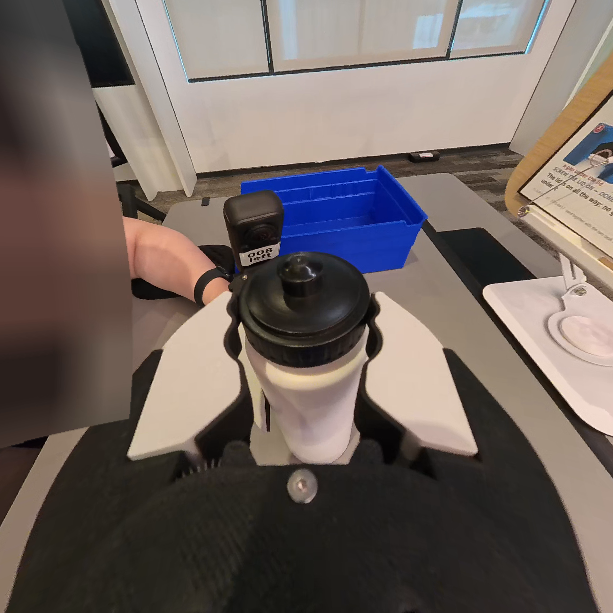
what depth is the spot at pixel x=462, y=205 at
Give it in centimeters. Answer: ~59 centimeters.
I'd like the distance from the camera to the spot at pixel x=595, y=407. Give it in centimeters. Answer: ~28 centimeters.
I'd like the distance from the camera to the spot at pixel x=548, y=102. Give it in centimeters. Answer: ~235 centimeters.
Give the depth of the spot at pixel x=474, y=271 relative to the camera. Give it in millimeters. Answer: ~439 millimeters.
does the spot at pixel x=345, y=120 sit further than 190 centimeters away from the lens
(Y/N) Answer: Y.
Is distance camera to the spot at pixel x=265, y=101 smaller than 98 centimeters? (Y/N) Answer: N.
